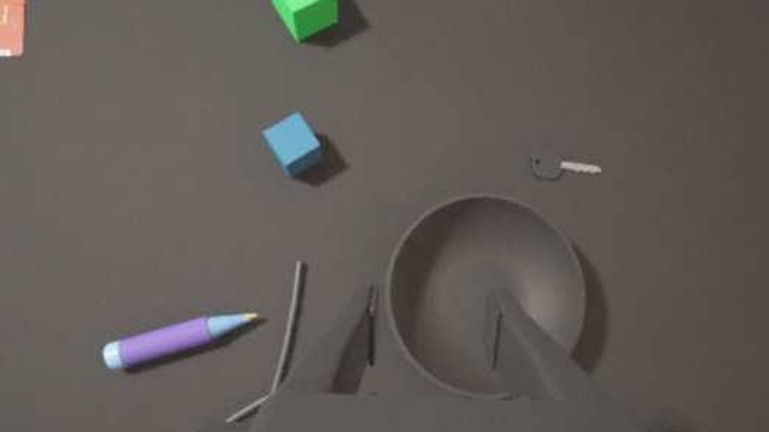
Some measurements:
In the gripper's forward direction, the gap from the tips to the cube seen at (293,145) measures 0.176 metres.
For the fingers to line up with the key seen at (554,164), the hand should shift 0.104 metres to the right.
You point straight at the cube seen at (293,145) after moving 0.088 metres to the left and 0.041 metres up.
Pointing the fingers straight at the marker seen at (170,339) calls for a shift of 0.163 metres to the left and 0.075 metres down.
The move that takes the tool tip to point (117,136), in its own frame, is 0.216 metres to the left, 0.045 metres up and 0.191 metres forward.
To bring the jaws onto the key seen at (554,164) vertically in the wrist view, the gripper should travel 0.021 metres up.
